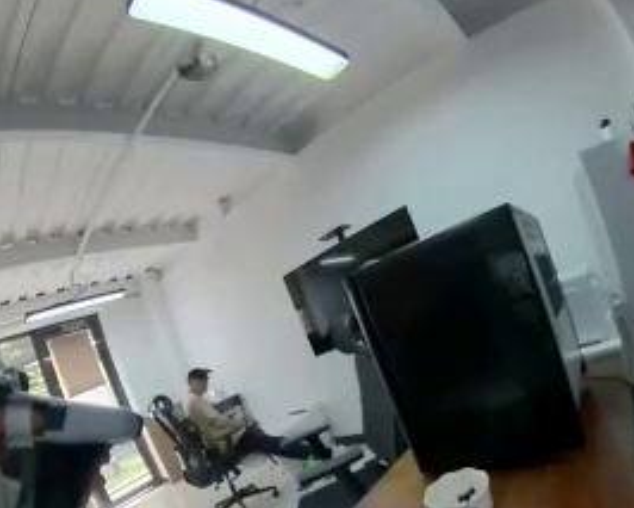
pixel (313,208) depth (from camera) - 3.19m
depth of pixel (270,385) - 3.79m
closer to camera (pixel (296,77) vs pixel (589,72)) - pixel (589,72)
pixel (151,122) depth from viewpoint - 2.46m
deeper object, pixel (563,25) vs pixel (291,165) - pixel (291,165)
